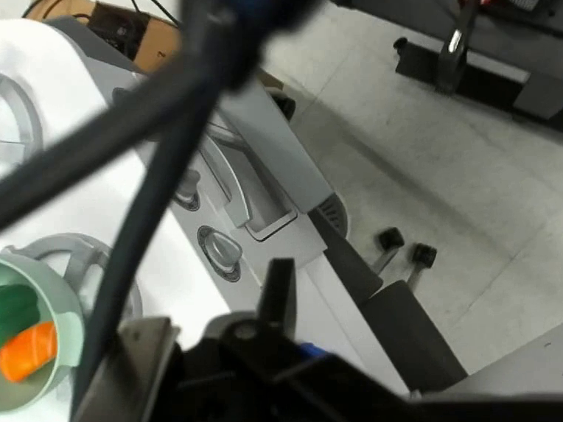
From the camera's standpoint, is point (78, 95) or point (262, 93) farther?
point (262, 93)

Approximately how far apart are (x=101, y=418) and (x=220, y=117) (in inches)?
25.19

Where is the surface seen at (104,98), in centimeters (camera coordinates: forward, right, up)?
(47.7, -14.7, 9.4)

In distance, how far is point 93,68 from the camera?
494 millimetres

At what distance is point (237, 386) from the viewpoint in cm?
11.2

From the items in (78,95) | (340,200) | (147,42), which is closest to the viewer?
(78,95)

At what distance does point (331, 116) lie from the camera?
1357mm

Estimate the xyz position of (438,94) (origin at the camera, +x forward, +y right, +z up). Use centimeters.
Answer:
(126.7, 37.7, 28.0)

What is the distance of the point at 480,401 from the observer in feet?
0.30

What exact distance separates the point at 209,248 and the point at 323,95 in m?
0.96

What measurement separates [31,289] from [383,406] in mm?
428

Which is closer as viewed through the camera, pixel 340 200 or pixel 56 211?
pixel 56 211

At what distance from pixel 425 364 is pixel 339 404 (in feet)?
2.45

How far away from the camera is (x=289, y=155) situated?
0.68 metres

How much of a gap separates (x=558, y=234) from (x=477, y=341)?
1.033 feet

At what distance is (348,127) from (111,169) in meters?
0.94

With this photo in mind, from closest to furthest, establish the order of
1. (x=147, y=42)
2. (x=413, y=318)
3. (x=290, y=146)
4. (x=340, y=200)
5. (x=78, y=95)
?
1. (x=78, y=95)
2. (x=290, y=146)
3. (x=413, y=318)
4. (x=147, y=42)
5. (x=340, y=200)

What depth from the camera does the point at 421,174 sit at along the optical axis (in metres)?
1.28

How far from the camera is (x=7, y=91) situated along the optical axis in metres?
0.49

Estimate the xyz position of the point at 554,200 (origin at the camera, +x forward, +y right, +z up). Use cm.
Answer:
(117.6, 62.5, 2.4)

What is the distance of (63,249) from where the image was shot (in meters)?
0.47

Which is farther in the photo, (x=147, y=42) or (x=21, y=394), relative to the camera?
(x=147, y=42)

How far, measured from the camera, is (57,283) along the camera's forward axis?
16.51 inches
